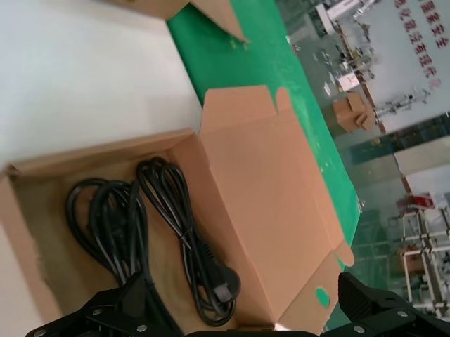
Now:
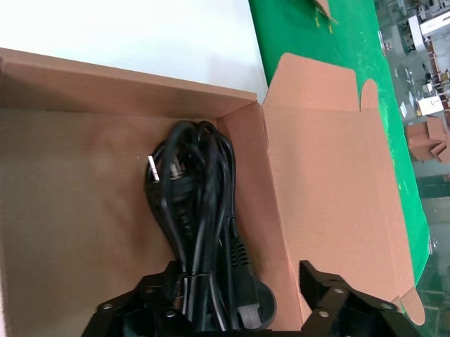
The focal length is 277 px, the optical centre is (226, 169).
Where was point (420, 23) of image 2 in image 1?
[326, 10]
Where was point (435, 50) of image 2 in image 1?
[344, 32]
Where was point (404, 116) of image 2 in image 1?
[329, 94]
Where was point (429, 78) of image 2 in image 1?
[344, 57]
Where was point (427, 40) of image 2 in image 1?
[335, 24]
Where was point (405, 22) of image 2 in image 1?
[314, 10]
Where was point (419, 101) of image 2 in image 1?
[339, 79]
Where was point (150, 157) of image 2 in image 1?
moved
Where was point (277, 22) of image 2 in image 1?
[199, 54]
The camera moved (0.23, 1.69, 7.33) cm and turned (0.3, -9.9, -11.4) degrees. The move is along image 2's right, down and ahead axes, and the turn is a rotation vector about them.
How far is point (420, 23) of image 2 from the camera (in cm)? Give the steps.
Match in image 1: (326, 10)
Lens distortion: small
Without the rotation = (326, 10) rotated by (-0.3, 9.9, 11.4) degrees = (417, 27)
Parallax in y = 27 - 23 = 4 px, too small to triangulate
Depth ~ 460.9 cm
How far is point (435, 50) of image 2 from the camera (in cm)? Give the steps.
Match in image 1: (344, 32)
Lens distortion: small
Without the rotation = (344, 32) rotated by (-0.3, 9.9, 11.4) degrees = (434, 53)
Parallax in y = 53 - 50 = 3 px, too small to triangulate
Depth ~ 510.4 cm
